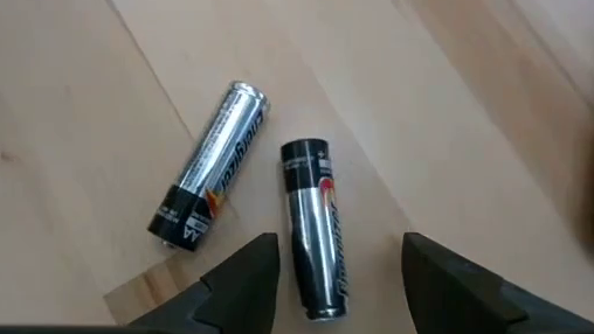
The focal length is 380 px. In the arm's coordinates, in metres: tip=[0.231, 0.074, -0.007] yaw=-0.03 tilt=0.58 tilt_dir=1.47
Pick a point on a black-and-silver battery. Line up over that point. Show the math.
Black-and-silver battery: pixel (305, 159)
Going straight down, the gripper lands at: (340, 249)
Offset right in the image ≈ -0.011 m
Offset up in the image ≈ 0.024 m
Image right, in the arm's axes = (cos(yaw), sin(yaw)) = (cos(-0.03), sin(-0.03)) = (1.000, -0.030)
Image up, in the arm's axes = (-sin(yaw), cos(yaw)) = (0.030, 1.000)
Move = offset right × image right + offset up × image up = -0.011 × (1.000, -0.030) + 0.024 × (0.030, 1.000) = (-0.010, 0.024) m
Target = tip + move = (0.231, 0.074) + (-0.010, 0.024) = (0.221, 0.098) m
Distance to move = √((-0.010)² + 0.024²) = 0.026 m
Lined up to begin with (within 0.02 m)? 0.026 ≥ 0.02, so no
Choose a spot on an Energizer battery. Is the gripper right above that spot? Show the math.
Energizer battery: pixel (188, 208)
Going straight down, the gripper lands at: (340, 249)
Offset right in the image ≈ -0.041 m
Offset up in the image ≈ 0.009 m
Image right, in the arm's axes = (cos(yaw), sin(yaw)) = (cos(-0.03), sin(-0.03)) = (1.000, -0.030)
Image up, in the arm's axes = (-sin(yaw), cos(yaw)) = (0.030, 1.000)
Move = offset right × image right + offset up × image up = -0.041 × (1.000, -0.030) + 0.009 × (0.030, 1.000) = (-0.041, 0.010) m
Target = tip + move = (0.231, 0.074) + (-0.041, 0.010) = (0.190, 0.084) m
Distance to move = √((-0.041)² + 0.010²) = 0.042 m
Lined up (within 0.02 m)? 0.042 ≥ 0.02, so no
